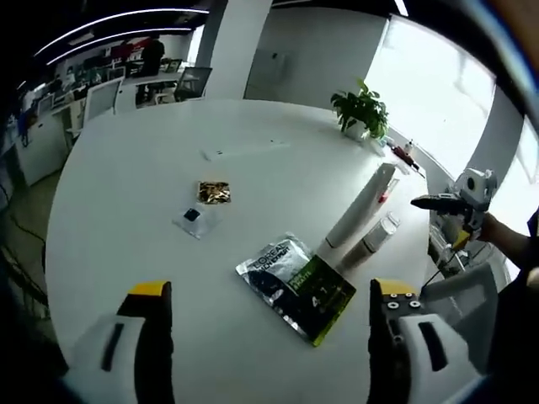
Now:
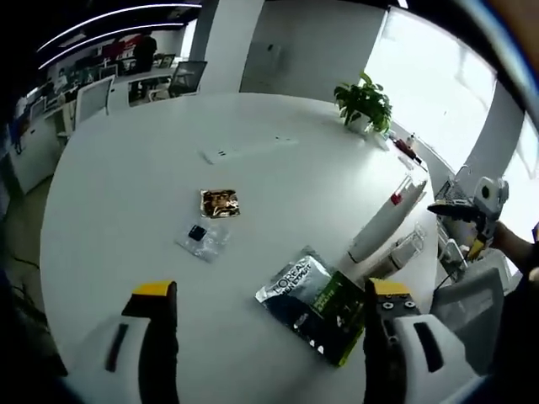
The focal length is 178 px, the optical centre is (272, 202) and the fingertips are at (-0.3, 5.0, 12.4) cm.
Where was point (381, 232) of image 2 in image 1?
[356, 219]
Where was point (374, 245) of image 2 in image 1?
[349, 231]
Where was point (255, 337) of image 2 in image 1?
[235, 306]
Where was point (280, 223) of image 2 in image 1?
[266, 211]
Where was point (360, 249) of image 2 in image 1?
[335, 234]
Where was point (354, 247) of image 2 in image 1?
[330, 232]
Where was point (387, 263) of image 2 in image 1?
[361, 247]
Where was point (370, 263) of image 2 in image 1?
[346, 248]
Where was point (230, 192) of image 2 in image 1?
[223, 184]
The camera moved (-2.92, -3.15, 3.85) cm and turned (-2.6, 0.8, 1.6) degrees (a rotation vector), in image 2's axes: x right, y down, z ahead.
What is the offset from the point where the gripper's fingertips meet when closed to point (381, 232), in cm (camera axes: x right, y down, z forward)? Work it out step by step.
In image 1: (356, 219)
Lens distortion: too large to triangulate
Estimated depth ≈ 18.8 cm
Right of the camera ≈ 13.3 cm
Down from the camera ≈ 3.8 cm
Offset = (right, down, depth) − fingertips = (13.3, 3.8, 18.8) − (-0.3, 5.0, 12.4) = (13.6, -1.2, 6.4) cm
Is that point where the fingertips would close? no
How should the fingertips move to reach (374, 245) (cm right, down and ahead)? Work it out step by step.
In image 1: (349, 231)
Lens distortion: too large to triangulate
Estimated depth ≈ 20.2 cm
Right of the camera ≈ 13.3 cm
Down from the camera ≈ 5.7 cm
Offset = (right, down, depth) − fingertips = (13.3, 5.7, 20.2) − (-0.3, 5.0, 12.4) = (13.6, 0.7, 7.8) cm
Is that point where the fingertips would close? no
